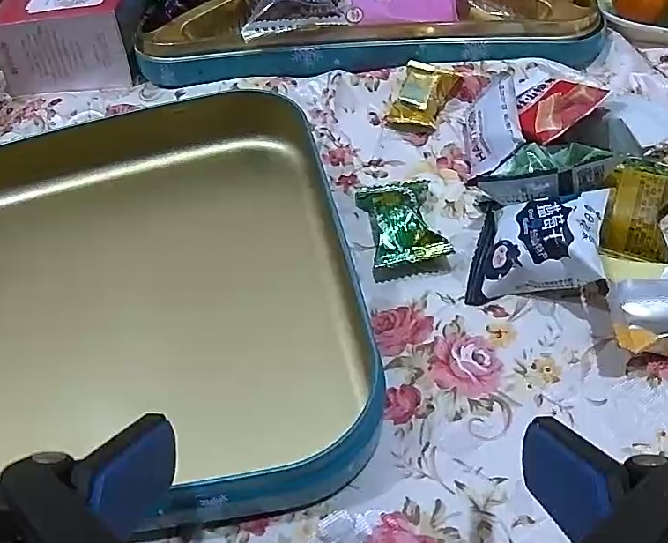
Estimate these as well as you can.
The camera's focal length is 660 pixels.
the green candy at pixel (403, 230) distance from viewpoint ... 27.9cm
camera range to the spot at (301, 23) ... 36.8cm
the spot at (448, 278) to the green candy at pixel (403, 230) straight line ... 2.8cm
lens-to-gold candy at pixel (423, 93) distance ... 34.5cm
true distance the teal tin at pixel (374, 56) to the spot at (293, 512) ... 26.7cm
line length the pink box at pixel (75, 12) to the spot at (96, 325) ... 22.0cm
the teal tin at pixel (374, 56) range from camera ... 37.4cm
